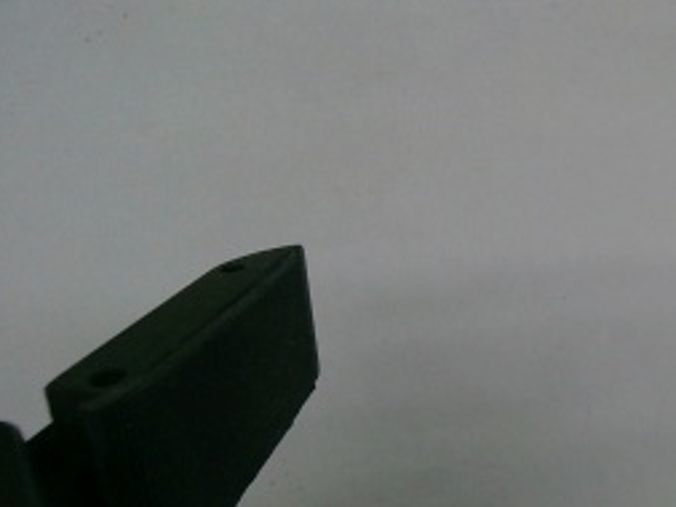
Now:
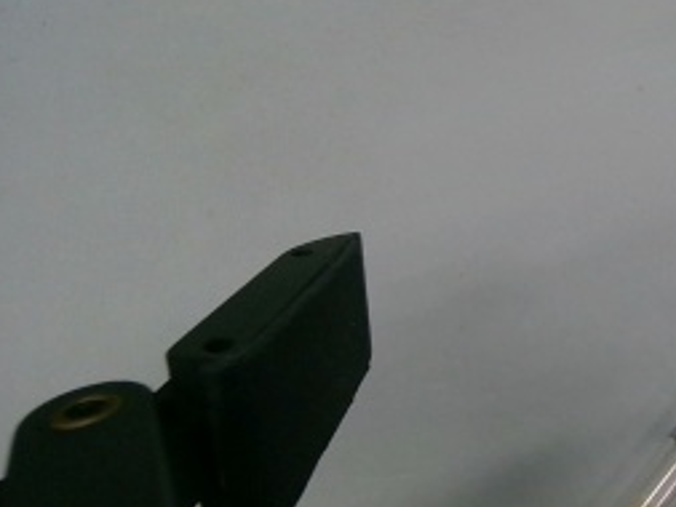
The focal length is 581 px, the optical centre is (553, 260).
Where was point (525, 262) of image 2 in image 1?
[627, 296]
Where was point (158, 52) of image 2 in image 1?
[309, 29]
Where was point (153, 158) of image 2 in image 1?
[294, 124]
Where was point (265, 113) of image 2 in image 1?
[402, 107]
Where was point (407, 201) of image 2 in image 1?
[525, 217]
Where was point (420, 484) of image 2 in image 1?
[515, 481]
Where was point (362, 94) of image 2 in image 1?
[492, 111]
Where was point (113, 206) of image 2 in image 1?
[252, 160]
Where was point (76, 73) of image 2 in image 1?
[231, 31]
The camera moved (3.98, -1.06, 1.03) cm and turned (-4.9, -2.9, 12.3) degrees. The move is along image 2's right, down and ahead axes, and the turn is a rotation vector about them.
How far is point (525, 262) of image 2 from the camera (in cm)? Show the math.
Same point in image 1: (627, 296)
Lens distortion: small
Without the rotation = (627, 296) rotated by (4.9, 2.9, -12.3) degrees = (658, 227)
Parallax in x = 658 − 525 = 133 px
Pixels from centre = 658 − 553 = 105 px
Depth = (focal length × move right − pixels from centre × move ahead) ÷ parallax = (581 × 3.98 − 105 × 1.03) ÷ 133 = (2312.38 − 108.15) ÷ 133 = 2204.23 ÷ 133 = 16.6 cm
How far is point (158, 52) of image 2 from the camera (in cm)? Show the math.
Same point in image 1: (309, 29)
Lens distortion: small
Without the rotation = (309, 29) rotated by (4.9, 2.9, -12.3) degrees = (286, 31)
Parallax in x = 286 − 158 = 128 px
Pixels from centre = 286 − 553 = -267 px
Depth = (focal length × move right − pixels from centre × move ahead) ÷ parallax = (581 × 3.98 − (-267) × 1.03) ÷ 128 = (2312.38 − (-275.01)) ÷ 128 = 2587.39 ÷ 128 = 20.2 cm
